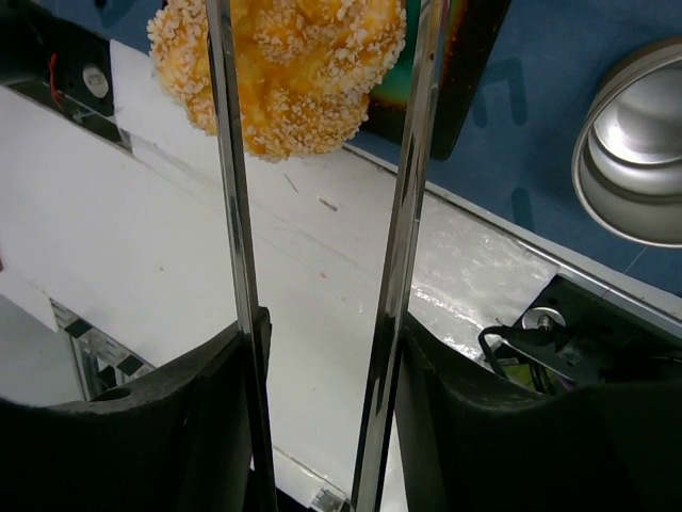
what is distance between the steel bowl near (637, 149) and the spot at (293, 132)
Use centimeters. 18.8 centimeters.
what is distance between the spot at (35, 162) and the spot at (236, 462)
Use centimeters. 57.8 centimeters.
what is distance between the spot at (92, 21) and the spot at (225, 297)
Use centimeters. 28.8 centimeters.
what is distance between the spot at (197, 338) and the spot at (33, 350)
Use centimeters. 63.2 centimeters.
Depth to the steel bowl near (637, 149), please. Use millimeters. 229 millimeters.
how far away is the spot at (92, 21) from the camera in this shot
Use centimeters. 35.2 centimeters.
